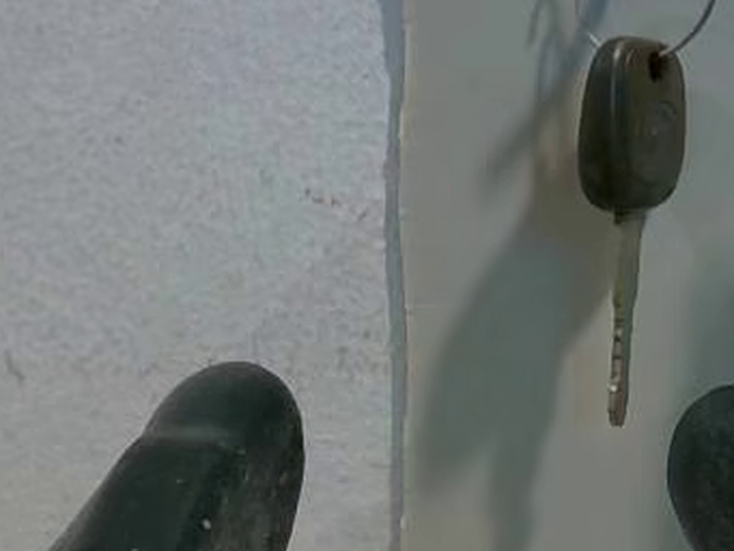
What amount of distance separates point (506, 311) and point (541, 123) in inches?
1.75

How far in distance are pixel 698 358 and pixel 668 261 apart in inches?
1.00

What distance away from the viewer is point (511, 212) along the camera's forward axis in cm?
20.3

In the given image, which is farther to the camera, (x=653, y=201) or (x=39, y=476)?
(x=39, y=476)

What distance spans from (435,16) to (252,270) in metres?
0.074

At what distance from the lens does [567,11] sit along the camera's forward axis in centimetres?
18.9

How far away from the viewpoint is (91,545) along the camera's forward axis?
67 millimetres

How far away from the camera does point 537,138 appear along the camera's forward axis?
0.198 metres

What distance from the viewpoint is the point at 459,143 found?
200 mm

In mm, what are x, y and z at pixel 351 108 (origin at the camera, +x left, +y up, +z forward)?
(3, 38, 204)

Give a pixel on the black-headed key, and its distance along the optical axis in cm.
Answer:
(631,128), 16.6 cm

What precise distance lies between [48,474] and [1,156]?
86mm

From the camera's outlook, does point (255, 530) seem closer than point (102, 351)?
Yes

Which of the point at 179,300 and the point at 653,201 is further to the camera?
the point at 179,300

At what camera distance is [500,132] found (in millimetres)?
198

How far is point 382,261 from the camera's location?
8.36 inches

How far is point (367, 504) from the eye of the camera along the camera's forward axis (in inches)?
9.05

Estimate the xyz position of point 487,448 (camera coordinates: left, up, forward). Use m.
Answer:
(-0.031, -0.044, 0.219)
